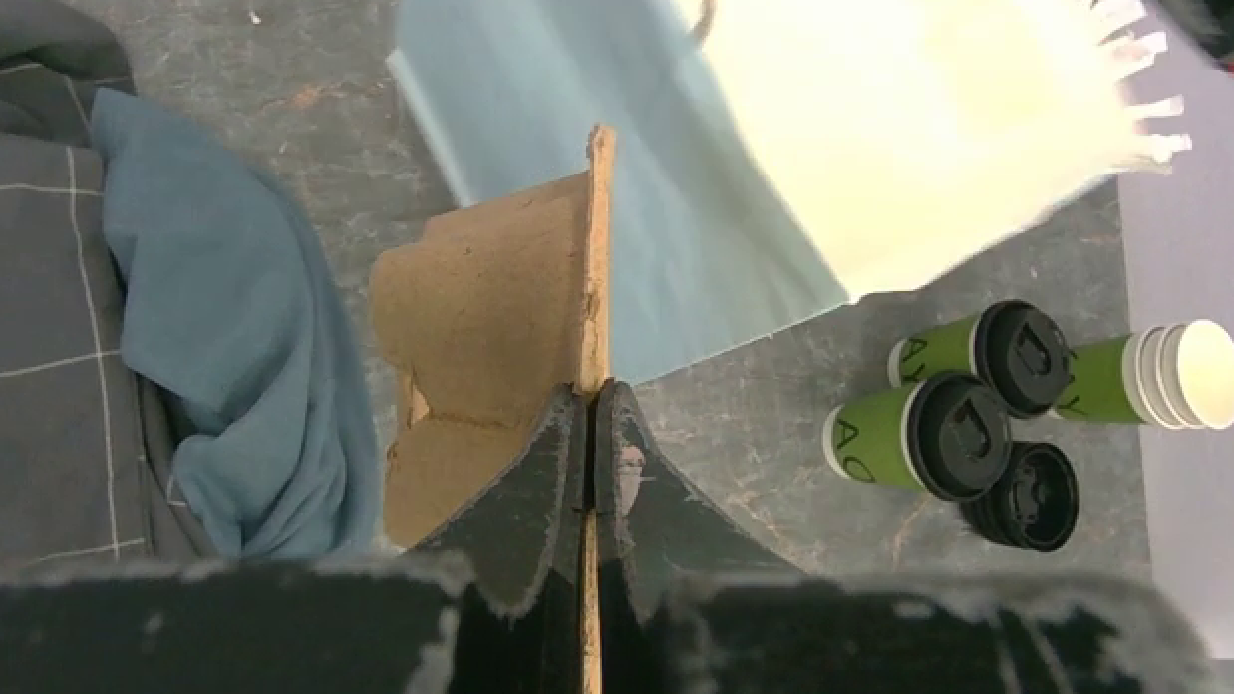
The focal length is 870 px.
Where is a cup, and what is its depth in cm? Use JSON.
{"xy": [916, 437], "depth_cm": 58.3}
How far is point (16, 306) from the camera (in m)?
0.378
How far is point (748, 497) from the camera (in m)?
0.644
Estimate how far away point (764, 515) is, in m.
0.647
